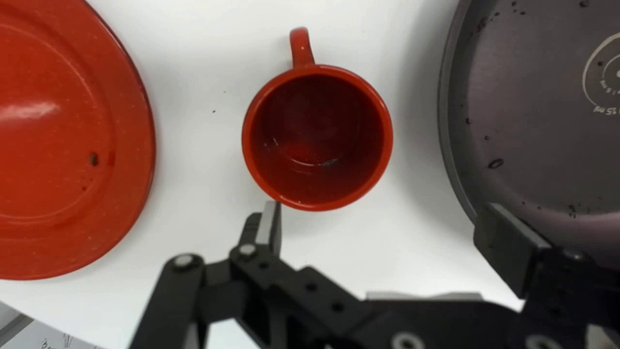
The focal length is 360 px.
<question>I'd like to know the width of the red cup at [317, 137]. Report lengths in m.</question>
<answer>0.089</answer>
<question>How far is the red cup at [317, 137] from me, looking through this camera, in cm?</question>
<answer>29.7</answer>
